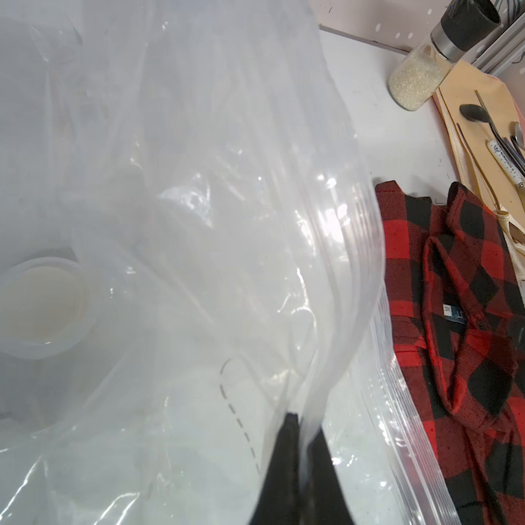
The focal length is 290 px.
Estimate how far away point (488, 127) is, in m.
0.529
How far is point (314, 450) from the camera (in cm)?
7.6
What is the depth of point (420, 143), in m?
0.423
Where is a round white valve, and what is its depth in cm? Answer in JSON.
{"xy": [36, 306], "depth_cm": 17.3}
